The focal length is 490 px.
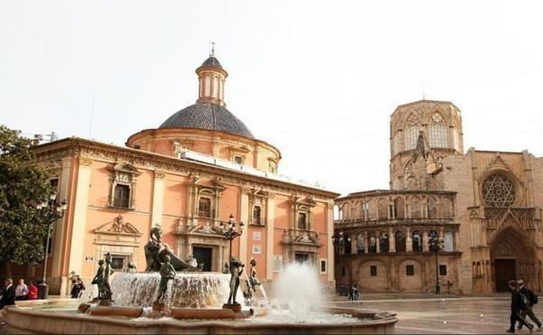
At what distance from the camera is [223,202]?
29.8m

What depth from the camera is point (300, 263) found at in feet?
110

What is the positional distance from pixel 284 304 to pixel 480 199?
30969 millimetres

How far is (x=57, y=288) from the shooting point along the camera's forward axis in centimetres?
2223

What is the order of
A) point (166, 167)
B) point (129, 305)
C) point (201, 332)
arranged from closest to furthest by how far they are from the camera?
1. point (201, 332)
2. point (129, 305)
3. point (166, 167)

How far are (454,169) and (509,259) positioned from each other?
906cm

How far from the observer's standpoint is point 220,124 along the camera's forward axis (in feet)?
117

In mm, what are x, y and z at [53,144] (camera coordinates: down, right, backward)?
(-1159, -10863, -24234)

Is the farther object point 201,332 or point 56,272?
point 56,272

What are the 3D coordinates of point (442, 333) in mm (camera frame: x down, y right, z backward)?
(3503, 3613, -10273)

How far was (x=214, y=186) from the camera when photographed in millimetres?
29328

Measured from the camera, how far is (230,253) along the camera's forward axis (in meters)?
21.9

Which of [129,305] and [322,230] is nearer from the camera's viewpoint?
[129,305]

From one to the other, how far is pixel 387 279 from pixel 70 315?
115 ft

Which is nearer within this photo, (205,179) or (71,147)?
(71,147)

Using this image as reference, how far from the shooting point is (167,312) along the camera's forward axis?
10828mm

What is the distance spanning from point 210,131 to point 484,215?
2462 cm

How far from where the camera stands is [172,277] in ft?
36.4

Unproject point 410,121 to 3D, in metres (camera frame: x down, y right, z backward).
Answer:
(-5.57, 16.80, -59.03)

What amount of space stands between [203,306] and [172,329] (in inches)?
155

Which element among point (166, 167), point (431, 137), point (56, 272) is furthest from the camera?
point (431, 137)

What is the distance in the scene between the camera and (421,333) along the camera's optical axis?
10242 millimetres

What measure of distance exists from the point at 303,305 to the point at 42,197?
41.8ft
